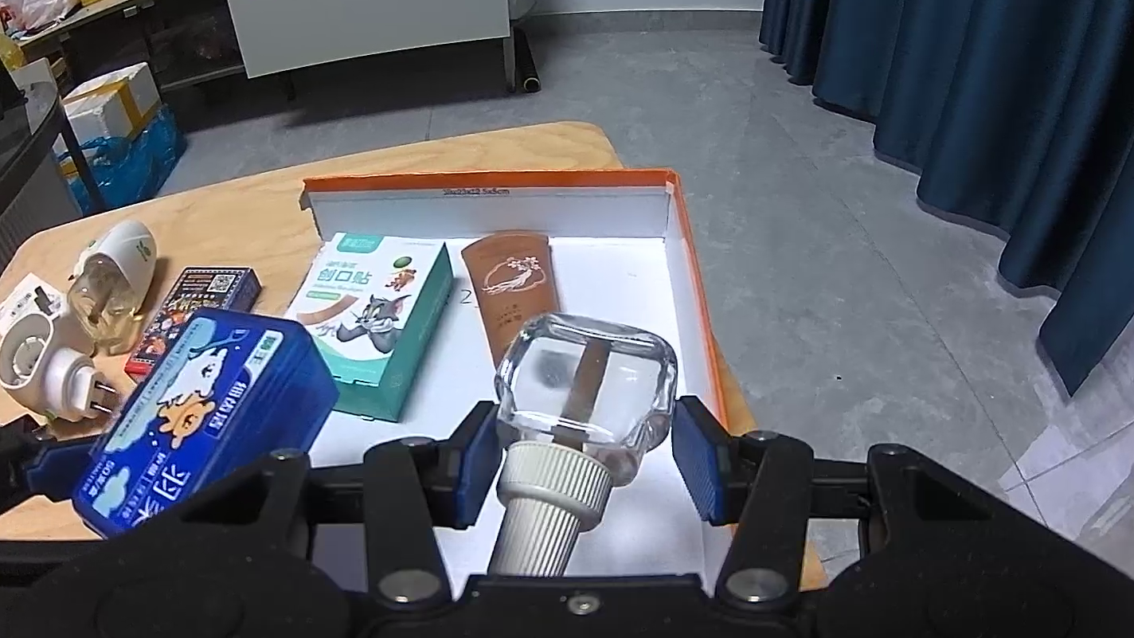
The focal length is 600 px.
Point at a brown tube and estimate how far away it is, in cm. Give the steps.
Location: (510, 271)
Edges: (478, 304), (553, 281)
Size in the image = √((553 - 478)² + (304 - 281)²) = 78 px
True size ≈ 3.9 cm
Depth = focal length · true size / size in the image = 600 · 3.9 / 78 = 30.0 cm
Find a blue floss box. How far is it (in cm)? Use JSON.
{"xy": [245, 386], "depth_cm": 14.3}
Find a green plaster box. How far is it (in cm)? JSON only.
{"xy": [369, 300], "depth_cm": 27.5}
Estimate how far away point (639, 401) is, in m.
0.132
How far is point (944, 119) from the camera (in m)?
0.916
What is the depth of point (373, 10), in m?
1.077
